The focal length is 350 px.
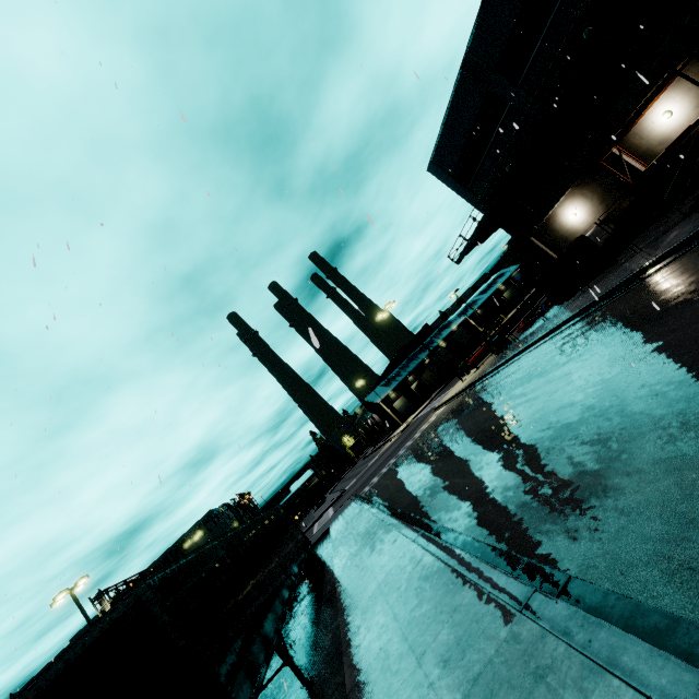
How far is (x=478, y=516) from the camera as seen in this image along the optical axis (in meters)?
7.47

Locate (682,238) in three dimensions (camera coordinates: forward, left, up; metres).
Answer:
(10.70, -10.18, 3.39)

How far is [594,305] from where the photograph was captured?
14094mm

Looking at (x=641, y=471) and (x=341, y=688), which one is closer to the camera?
(x=641, y=471)

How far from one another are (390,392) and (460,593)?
61182 mm

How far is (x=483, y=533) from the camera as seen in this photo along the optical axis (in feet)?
22.0

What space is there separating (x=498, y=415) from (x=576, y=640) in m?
10.5

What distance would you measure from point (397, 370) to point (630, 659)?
6429 cm

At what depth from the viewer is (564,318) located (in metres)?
16.3

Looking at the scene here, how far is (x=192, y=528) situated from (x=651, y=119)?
8857 cm

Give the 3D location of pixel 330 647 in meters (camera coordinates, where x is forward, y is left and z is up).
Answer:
(8.94, 0.49, -7.61)

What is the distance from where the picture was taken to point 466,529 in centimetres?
744

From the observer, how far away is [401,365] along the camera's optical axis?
67.4m

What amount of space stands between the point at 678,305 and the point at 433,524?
7690 millimetres

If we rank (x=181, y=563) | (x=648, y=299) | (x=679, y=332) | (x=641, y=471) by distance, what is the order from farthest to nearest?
1. (x=648, y=299)
2. (x=181, y=563)
3. (x=679, y=332)
4. (x=641, y=471)

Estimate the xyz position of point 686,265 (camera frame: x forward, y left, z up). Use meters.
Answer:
(9.42, -9.08, 2.25)

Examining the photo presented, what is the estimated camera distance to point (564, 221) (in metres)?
24.6

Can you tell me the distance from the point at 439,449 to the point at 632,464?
12.6m

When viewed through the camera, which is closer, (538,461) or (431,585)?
(431,585)

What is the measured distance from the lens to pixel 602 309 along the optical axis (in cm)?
1303

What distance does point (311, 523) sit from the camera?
45.7m

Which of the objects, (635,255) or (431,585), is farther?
(635,255)

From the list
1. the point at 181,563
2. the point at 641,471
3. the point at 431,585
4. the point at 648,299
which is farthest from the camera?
the point at 648,299
